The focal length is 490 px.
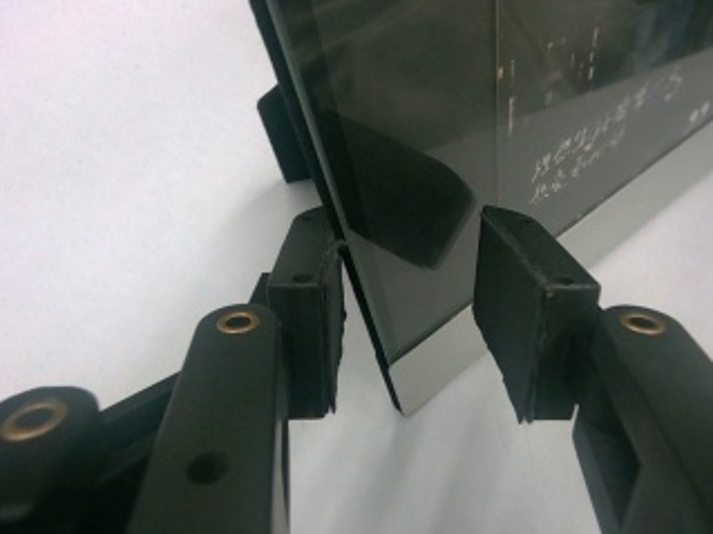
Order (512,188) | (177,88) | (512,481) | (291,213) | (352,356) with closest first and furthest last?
(512,188) → (512,481) → (352,356) → (291,213) → (177,88)

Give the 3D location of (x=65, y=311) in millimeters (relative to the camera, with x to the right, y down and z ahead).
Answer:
(-97, 15, 166)

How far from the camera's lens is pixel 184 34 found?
9.46 inches

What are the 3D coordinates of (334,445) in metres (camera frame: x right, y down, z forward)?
(-0.006, 0.051, 0.137)

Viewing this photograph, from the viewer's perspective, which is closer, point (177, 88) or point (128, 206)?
point (128, 206)

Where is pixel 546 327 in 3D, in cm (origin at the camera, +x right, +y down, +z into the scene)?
(2.9, 0.9, 7.2)

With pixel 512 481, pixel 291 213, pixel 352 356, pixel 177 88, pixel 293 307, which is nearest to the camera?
pixel 293 307

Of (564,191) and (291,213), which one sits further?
(291,213)

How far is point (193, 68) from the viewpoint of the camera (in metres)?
0.227

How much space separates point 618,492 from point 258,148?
0.569ft

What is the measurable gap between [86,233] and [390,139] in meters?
0.146

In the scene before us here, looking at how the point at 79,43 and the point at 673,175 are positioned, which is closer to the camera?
the point at 673,175

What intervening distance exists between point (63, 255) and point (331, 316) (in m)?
0.139

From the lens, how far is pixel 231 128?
205 millimetres

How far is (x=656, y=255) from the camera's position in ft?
0.524

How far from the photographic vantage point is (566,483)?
0.416ft

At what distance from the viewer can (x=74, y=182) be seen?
0.196m

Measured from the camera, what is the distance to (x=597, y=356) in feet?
0.224

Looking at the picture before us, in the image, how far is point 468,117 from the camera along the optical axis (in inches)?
3.46

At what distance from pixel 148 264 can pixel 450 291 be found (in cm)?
11.4

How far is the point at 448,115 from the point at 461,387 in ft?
0.284

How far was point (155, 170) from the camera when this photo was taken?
0.196 m

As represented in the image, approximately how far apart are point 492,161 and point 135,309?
12.6 centimetres
